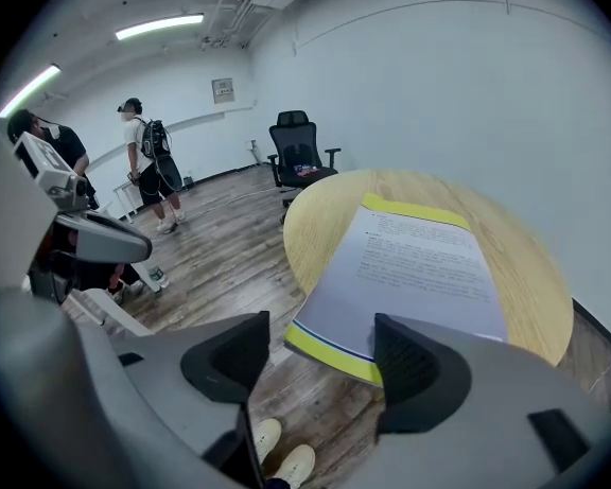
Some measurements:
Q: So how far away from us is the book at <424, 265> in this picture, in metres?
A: 0.142 metres
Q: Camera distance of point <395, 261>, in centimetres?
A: 15.4 centimetres
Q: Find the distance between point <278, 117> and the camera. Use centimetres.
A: 144.1 centimetres
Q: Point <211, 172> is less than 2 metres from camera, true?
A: no
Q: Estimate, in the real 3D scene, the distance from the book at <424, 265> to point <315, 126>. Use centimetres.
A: 195.3 centimetres
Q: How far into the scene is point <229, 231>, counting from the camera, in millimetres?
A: 1621 millimetres
